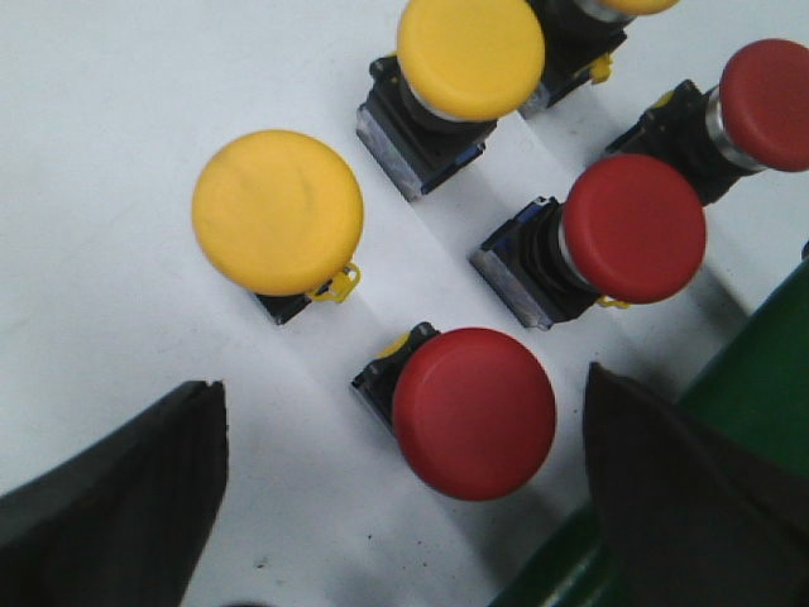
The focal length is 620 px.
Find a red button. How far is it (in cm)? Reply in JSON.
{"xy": [474, 411], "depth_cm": 13.9}
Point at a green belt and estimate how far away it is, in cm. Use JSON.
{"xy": [746, 380], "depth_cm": 16.4}
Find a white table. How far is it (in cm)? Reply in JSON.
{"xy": [100, 114], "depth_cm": 20.6}
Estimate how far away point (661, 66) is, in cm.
25.4
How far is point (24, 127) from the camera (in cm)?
20.1
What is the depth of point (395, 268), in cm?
21.9
